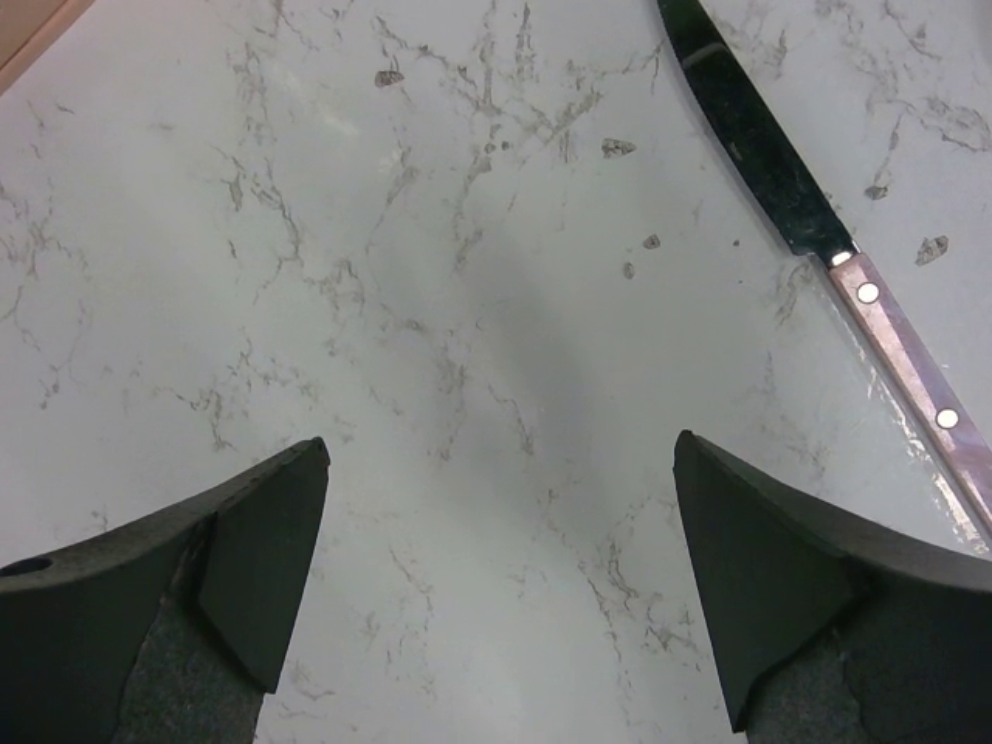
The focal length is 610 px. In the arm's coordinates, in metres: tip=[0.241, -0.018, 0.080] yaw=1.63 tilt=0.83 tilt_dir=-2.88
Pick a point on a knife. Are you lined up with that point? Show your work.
Knife: pixel (749, 132)
Going straight down, the gripper lands at: (544, 412)
Gap right in the image ≈ 0.067 m
Gap up in the image ≈ 0.091 m
Image right, in the arm's axes = (cos(yaw), sin(yaw)) = (cos(1.63), sin(1.63)) = (-0.059, 0.998)
Image up, in the arm's axes = (-sin(yaw), cos(yaw)) = (-0.998, -0.059)
Move = gap right × image right + gap up × image up = 0.067 × (-0.059, 0.998) + 0.091 × (-0.998, -0.059) = (-0.095, 0.061) m
Goal = tip + move = (0.241, -0.018) + (-0.095, 0.061) = (0.146, 0.043) m
Length of the move = √((-0.095)² + 0.061²) = 0.113 m
Lined up (within 0.02 m)? 0.113 ≥ 0.02, so no
